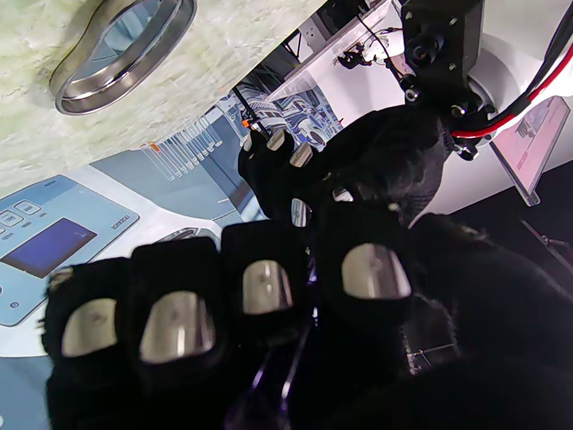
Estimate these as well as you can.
Report the point-to-point distance between the spot at [350, 235] and the spot at [88, 260].
(A) 64.3 centimetres
(B) 37.6 centimetres
(A)
Estimate depth: the spot at [88, 260].
(A) 58.4 centimetres
(B) 26.7 centimetres
(C) 127.8 centimetres
(A)
Please report the distance between the lens and the spot at [233, 154].
(A) 173.5 centimetres
(B) 120.2 centimetres
(B)
depth from camera for the spot at [298, 109]
(A) 242.8 centimetres
(B) 522.7 centimetres
(A)
Depth check: which is nearer the camera, the spot at [350, 235] or the spot at [148, 212]?
(A) the spot at [350, 235]
(B) the spot at [148, 212]
(A)
How far from the camera would you say the spot at [185, 94] is?
(A) 35.0 centimetres
(B) 67.3 centimetres
(B)
Find out if the spot at [338, 86] is farther than 170 centimetres from the camera
(A) No
(B) Yes
(B)
Distance of the spot at [148, 212] relative to the spot at [185, 94]?
(A) 11.5 centimetres
(B) 17.9 centimetres
(C) 28.0 centimetres
(D) 7.4 centimetres
(C)
